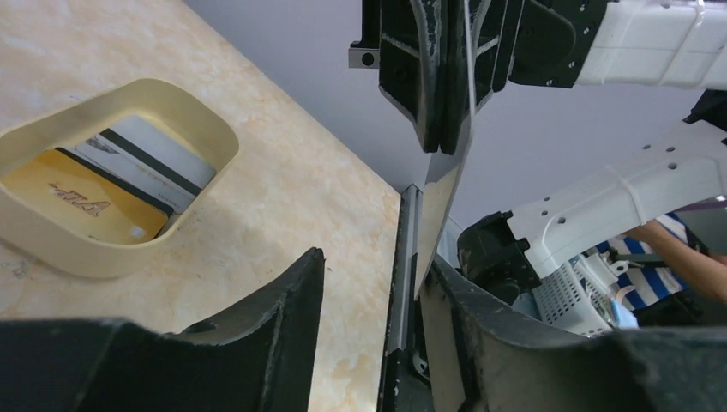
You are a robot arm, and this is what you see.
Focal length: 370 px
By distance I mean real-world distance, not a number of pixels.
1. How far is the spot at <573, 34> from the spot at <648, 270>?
1412 millimetres
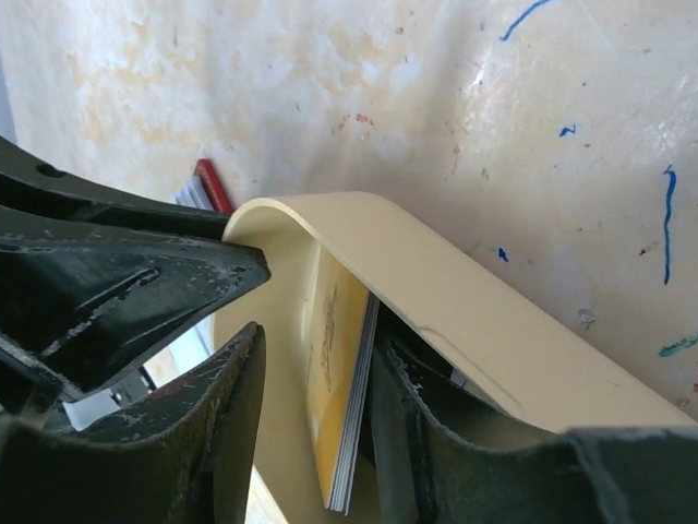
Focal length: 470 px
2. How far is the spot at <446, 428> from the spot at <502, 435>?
8 millimetres
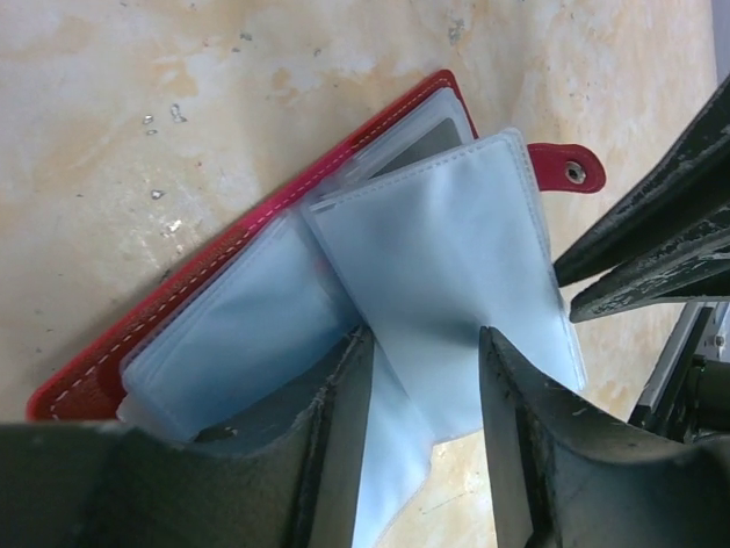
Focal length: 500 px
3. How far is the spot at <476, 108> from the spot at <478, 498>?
160 millimetres
